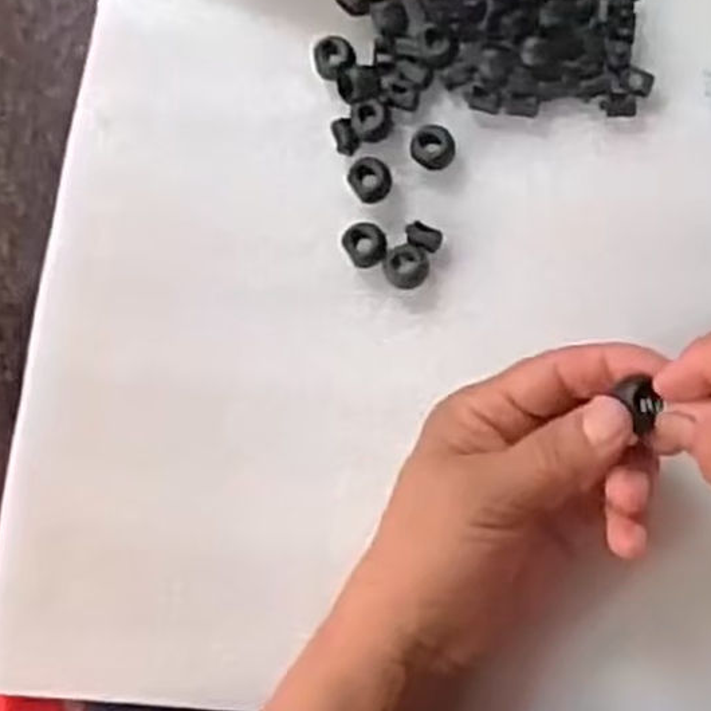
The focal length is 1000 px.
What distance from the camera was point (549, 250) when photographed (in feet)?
1.292

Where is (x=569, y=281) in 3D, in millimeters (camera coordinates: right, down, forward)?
(85, -30, 390)

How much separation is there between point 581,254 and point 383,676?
17.7 centimetres

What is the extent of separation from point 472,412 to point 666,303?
0.323 ft

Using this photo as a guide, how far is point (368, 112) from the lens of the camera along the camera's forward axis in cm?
40.9

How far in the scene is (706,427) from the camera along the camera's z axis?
28.5 centimetres

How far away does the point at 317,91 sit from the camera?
0.419m

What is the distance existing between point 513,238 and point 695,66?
3.94 inches

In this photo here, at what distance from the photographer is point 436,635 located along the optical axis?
327mm

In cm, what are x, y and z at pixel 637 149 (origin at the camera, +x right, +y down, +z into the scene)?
(11.3, -8.2, 39.0)

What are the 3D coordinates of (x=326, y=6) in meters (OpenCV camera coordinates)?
(-0.011, -0.145, 0.423)

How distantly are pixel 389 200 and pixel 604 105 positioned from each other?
0.094m

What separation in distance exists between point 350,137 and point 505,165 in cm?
6.3

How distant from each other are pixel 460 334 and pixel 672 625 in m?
0.137

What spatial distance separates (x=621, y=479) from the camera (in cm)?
31.5

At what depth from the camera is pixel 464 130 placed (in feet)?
1.330

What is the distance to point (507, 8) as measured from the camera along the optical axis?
0.392 meters

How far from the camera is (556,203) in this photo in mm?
396
